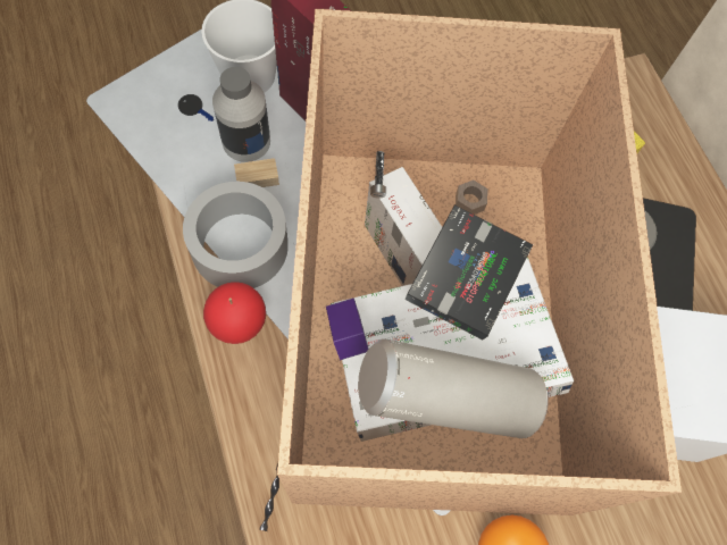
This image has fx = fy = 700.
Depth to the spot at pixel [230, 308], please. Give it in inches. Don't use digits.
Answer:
twenty-six inches
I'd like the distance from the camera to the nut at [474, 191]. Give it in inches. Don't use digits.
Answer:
thirty inches
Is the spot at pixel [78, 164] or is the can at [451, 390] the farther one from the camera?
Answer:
the spot at pixel [78, 164]
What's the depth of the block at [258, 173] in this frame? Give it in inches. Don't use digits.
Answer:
thirty inches
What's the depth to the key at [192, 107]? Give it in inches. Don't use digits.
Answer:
thirty-two inches
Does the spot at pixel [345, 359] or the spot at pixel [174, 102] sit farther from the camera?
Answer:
the spot at pixel [174, 102]
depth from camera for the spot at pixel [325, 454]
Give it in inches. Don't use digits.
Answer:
twenty-six inches
